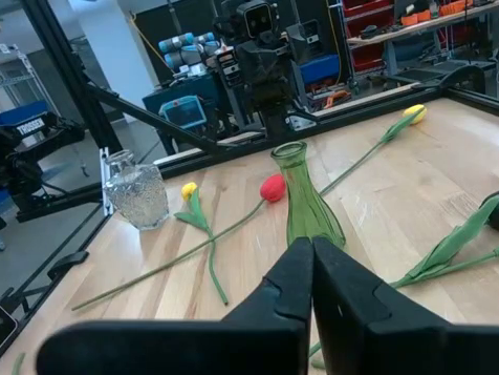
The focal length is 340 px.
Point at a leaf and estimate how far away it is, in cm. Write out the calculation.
Location: (437, 261)
Edge pixels: (422, 273), (498, 202)
Span in the image = √((498 - 422)² + (273 - 202)²) = 104 px
Actual span ≈ 9.4 cm
Distance = focal length × actual span / span in the image = 340 × 9.4 / 104 = 30.7 cm
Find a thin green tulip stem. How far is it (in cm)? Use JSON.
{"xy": [236, 225], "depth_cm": 48.4}
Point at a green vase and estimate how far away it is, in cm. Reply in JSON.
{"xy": [311, 219], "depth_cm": 34.2}
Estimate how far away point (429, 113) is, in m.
0.662
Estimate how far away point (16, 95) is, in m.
3.592
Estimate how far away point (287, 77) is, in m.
0.685
